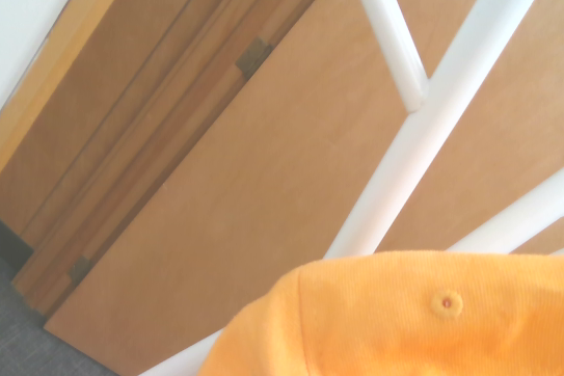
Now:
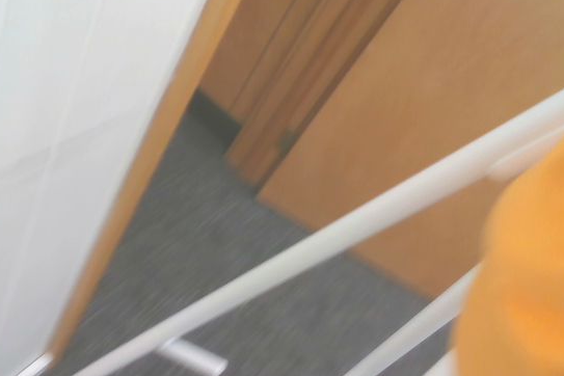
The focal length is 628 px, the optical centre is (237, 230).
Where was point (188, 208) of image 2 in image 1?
out of view
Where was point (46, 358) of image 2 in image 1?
out of view
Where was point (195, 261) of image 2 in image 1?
out of view
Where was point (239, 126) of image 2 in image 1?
[31, 250]
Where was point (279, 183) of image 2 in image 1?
[70, 313]
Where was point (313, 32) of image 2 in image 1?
[110, 169]
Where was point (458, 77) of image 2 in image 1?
[243, 224]
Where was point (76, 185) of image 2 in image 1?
out of view
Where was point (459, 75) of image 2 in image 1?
[243, 222]
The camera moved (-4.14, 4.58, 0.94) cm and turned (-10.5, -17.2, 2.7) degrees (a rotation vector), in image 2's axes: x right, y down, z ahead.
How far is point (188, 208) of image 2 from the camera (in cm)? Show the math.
Match in image 1: out of view, so can't triangulate
Depth by eye: about 182.8 cm
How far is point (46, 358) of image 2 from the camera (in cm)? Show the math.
Match in image 1: out of view, so can't triangulate
Depth by eye: about 133.6 cm
